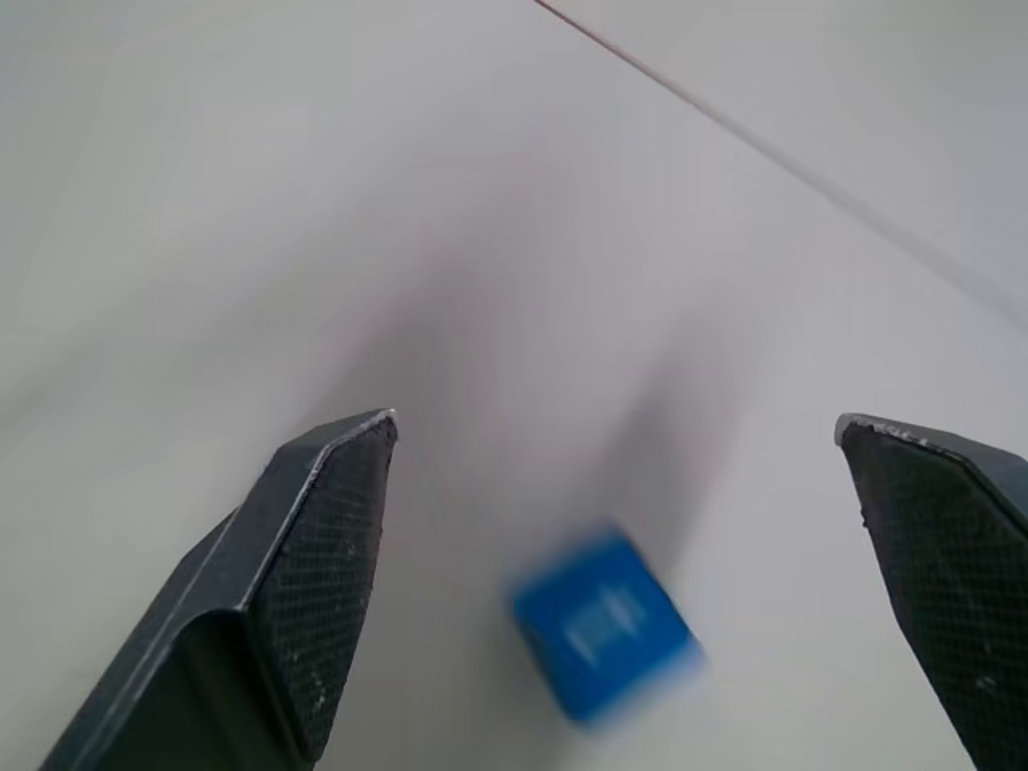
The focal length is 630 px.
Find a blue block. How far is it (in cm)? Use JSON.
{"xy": [598, 619], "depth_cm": 12.2}
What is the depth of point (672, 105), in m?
0.22
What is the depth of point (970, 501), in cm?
6.9
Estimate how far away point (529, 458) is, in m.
0.15
